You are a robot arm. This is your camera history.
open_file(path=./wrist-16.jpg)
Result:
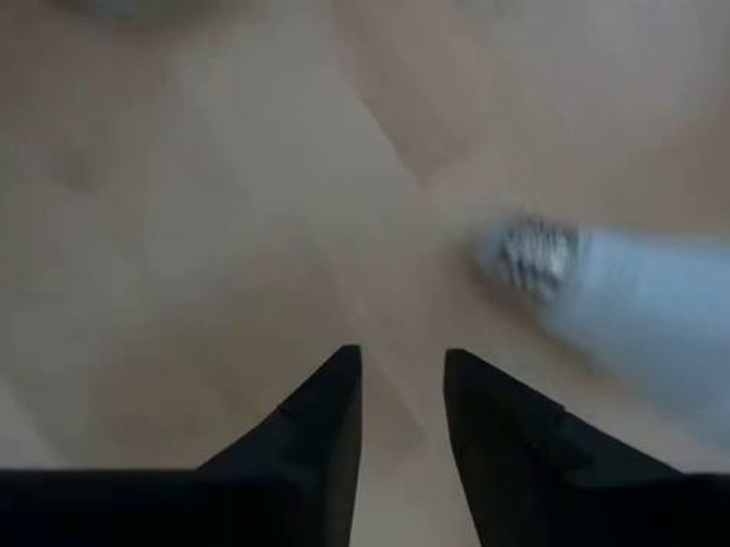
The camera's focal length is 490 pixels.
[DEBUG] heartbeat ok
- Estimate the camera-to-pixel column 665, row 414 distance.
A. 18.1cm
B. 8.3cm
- A
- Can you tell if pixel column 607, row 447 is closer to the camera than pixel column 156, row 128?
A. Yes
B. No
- A
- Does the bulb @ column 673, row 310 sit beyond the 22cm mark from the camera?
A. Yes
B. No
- B
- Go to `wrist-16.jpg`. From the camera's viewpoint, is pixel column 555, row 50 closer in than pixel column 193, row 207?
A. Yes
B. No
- B
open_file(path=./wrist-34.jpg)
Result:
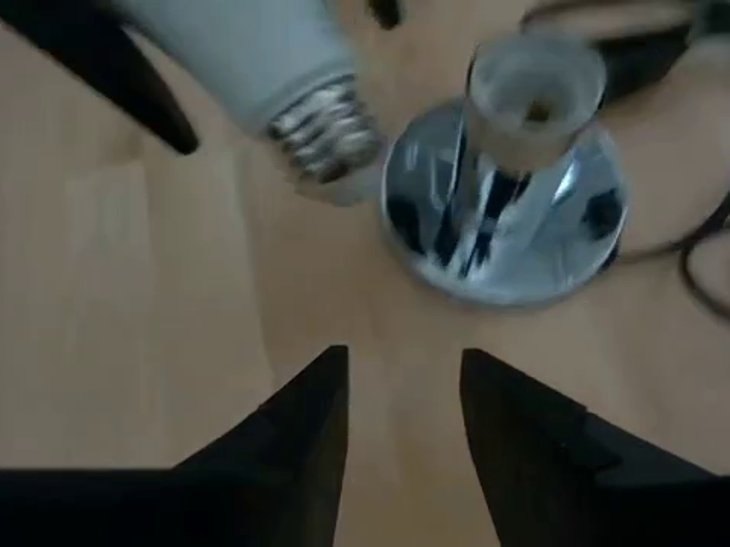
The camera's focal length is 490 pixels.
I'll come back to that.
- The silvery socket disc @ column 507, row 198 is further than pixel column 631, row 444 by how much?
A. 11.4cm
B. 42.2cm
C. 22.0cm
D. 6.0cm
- A
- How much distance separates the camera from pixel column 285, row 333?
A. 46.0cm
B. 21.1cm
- B
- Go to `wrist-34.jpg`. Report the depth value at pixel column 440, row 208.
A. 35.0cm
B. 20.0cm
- B
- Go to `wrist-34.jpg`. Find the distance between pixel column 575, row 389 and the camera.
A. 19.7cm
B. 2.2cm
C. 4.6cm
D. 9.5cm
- A
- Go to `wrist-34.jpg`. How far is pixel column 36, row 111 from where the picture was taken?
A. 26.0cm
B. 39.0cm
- A
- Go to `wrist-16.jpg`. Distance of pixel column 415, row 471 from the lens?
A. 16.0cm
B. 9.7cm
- A
